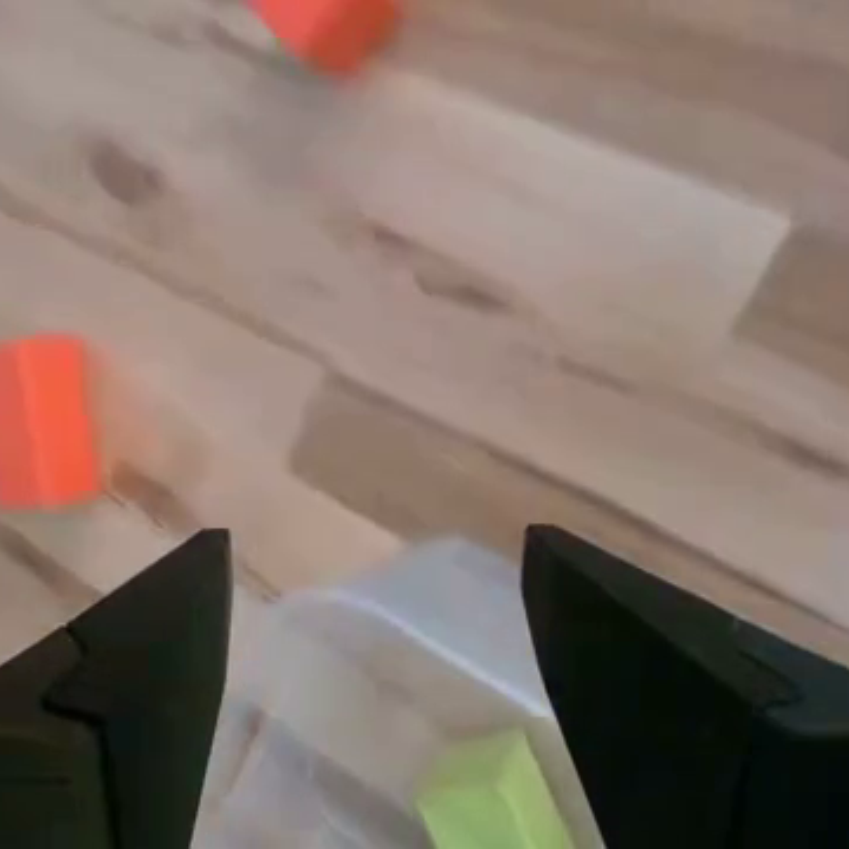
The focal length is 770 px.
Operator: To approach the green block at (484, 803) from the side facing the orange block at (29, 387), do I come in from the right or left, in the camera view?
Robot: Left.
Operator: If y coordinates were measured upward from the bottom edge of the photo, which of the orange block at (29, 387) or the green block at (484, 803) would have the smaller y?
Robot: The green block.
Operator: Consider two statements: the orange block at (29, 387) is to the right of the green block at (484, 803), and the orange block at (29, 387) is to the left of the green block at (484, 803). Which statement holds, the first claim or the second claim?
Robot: The second claim.
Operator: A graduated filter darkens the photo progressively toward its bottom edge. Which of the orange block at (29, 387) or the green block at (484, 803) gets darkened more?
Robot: The green block.
